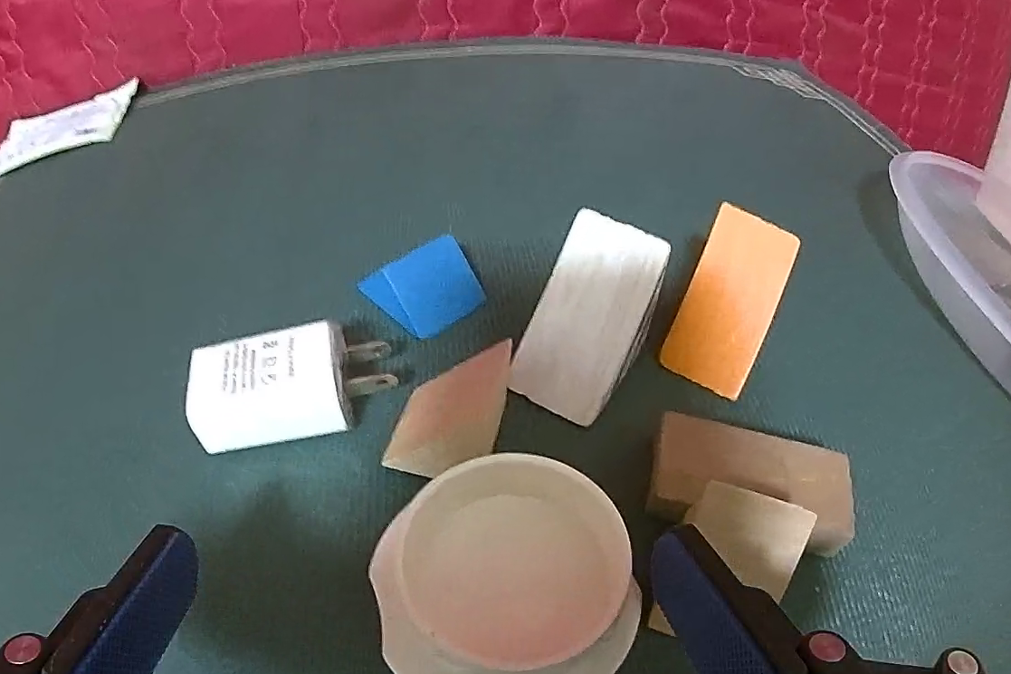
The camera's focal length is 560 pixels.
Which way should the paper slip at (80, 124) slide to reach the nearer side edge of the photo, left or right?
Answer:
Left
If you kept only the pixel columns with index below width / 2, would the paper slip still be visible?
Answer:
Yes
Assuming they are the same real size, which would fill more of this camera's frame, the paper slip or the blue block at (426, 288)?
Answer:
The blue block
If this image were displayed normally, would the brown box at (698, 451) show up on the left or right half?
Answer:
Right
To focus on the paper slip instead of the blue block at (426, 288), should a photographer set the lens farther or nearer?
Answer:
Farther
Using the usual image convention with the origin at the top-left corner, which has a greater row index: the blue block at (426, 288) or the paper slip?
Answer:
The blue block
